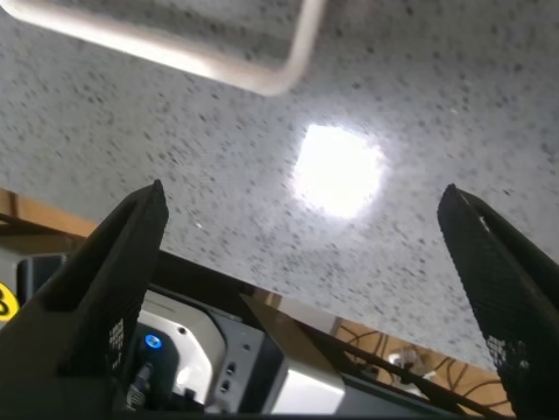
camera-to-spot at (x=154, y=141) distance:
8.8 inches
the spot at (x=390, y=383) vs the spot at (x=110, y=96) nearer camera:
The spot at (x=110, y=96)
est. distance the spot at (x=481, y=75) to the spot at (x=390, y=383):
10.5 inches
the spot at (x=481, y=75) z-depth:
6.8 inches
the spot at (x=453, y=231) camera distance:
4.7 inches
